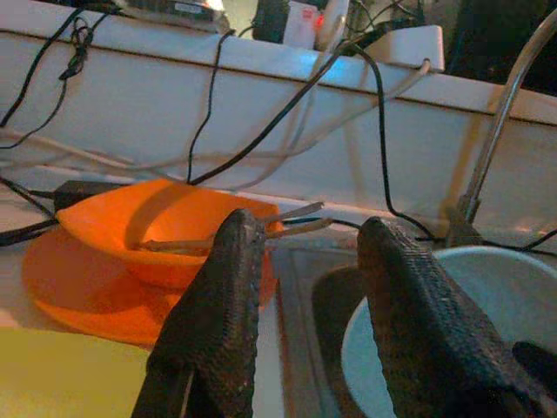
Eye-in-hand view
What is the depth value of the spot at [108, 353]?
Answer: 0.22 m
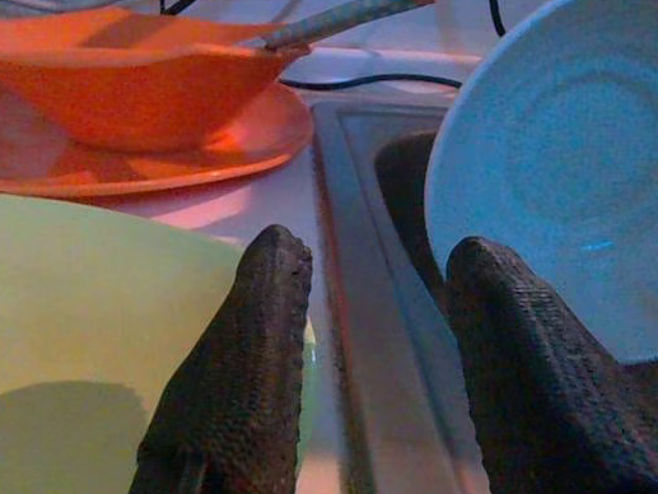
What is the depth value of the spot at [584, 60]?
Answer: 0.21 m
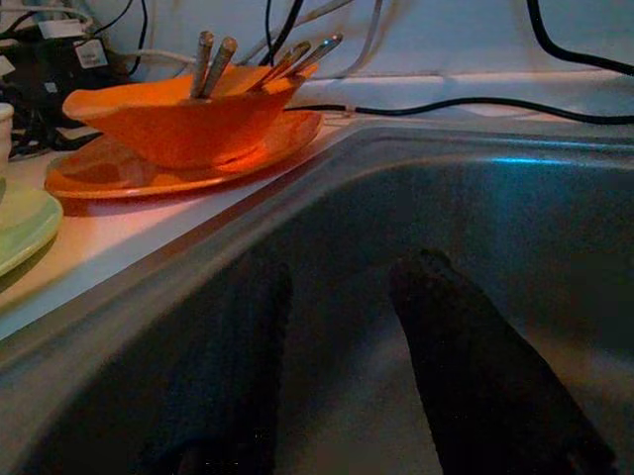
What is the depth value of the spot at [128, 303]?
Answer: 0.17 m
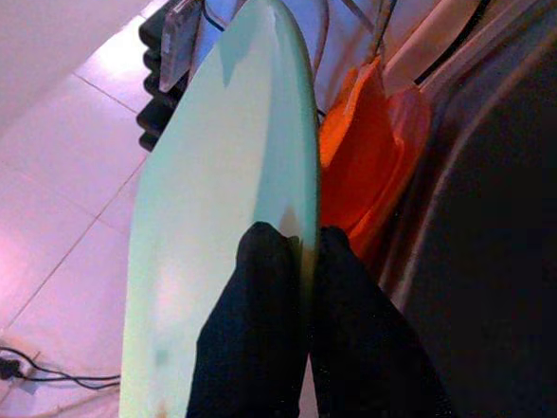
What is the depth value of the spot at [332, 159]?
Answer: 0.26 m
